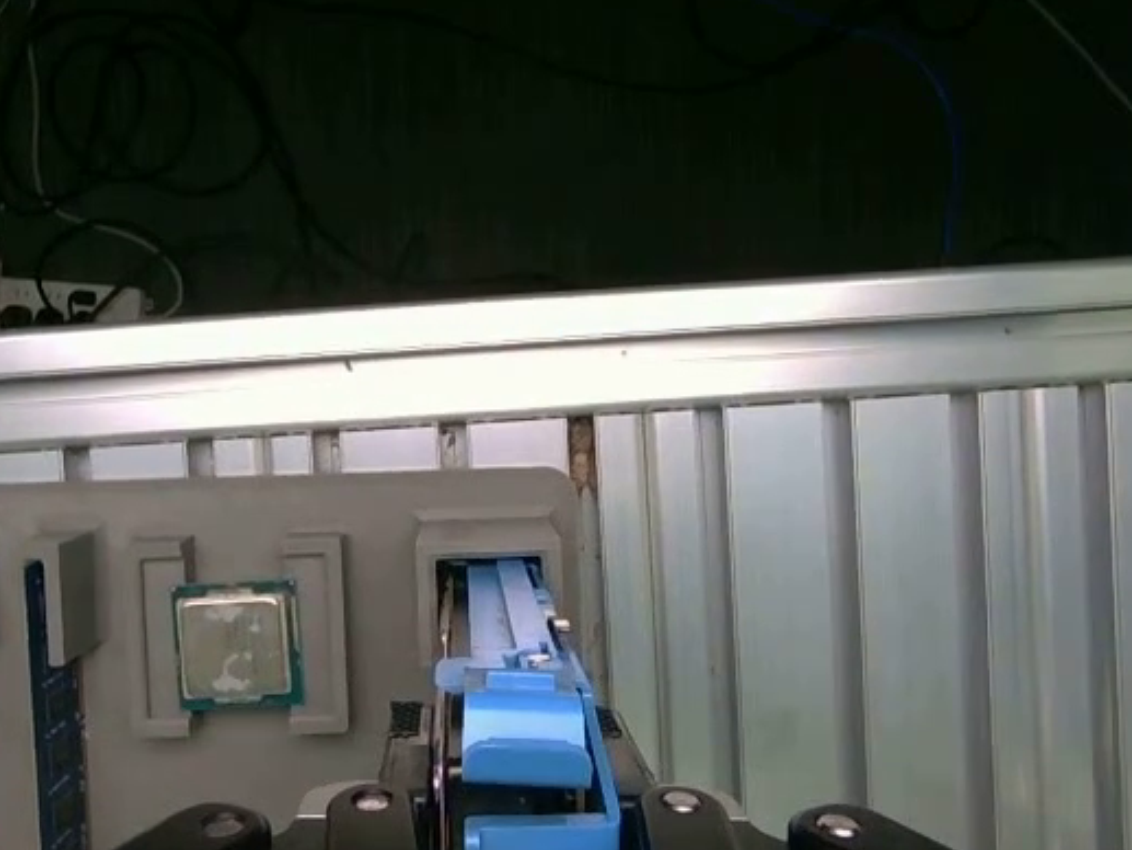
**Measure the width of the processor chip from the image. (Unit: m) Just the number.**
0.034

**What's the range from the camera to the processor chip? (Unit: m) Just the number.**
0.255

